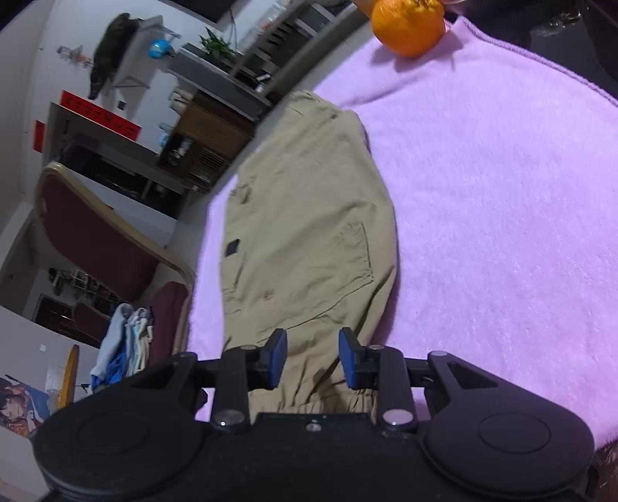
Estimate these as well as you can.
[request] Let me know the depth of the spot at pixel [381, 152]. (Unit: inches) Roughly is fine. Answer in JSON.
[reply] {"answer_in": 11}
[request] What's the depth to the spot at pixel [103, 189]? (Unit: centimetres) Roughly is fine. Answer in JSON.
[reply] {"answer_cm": 288}
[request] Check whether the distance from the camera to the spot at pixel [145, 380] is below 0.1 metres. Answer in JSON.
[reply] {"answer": true}
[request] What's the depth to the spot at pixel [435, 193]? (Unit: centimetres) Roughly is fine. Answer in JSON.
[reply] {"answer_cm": 21}
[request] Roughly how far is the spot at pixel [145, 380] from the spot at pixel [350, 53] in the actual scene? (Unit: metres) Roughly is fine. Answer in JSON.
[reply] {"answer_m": 1.97}
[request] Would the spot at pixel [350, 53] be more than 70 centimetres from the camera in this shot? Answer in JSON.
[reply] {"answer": true}
